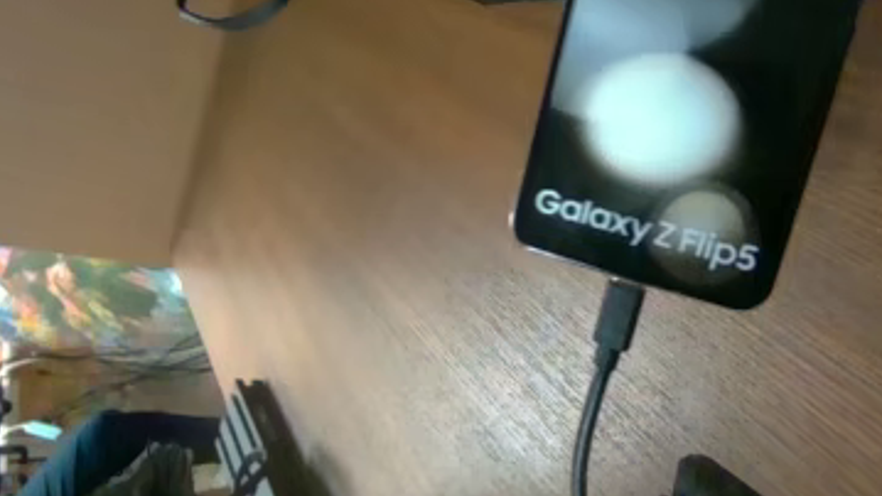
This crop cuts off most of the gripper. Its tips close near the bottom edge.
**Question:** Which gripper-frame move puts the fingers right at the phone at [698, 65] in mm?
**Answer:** right: 65, then up: 18, then forward: 126

